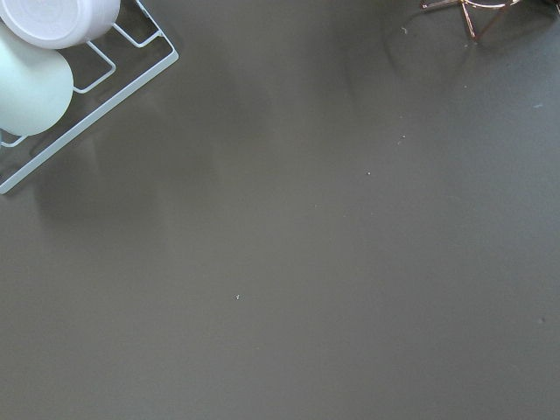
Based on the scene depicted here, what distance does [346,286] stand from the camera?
1.252 feet

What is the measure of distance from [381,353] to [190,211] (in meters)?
0.224

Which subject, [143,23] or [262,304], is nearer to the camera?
[262,304]

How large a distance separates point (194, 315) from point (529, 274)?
315mm

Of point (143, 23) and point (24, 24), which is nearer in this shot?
point (24, 24)

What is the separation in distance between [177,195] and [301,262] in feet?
0.451

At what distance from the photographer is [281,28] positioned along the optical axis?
40.7 cm

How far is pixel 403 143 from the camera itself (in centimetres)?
39.1

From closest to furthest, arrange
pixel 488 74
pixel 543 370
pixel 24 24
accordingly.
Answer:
pixel 24 24 → pixel 543 370 → pixel 488 74

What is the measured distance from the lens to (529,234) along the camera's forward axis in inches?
14.88

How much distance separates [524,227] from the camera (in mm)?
379

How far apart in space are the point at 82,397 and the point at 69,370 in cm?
2.9

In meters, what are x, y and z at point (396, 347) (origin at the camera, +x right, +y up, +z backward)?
(0.107, -0.125, -0.375)

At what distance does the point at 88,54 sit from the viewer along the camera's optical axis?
1.346 feet

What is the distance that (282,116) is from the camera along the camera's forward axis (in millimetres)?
399

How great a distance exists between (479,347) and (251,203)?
0.817ft

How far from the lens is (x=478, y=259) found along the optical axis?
378 millimetres

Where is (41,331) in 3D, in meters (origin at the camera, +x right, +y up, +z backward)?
(-0.232, -0.115, -0.394)

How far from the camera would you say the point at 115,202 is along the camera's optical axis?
1.314ft

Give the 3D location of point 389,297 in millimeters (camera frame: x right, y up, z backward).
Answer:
(102, -80, -379)

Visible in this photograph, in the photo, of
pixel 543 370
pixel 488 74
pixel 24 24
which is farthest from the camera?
pixel 488 74

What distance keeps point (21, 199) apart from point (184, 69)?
208 millimetres
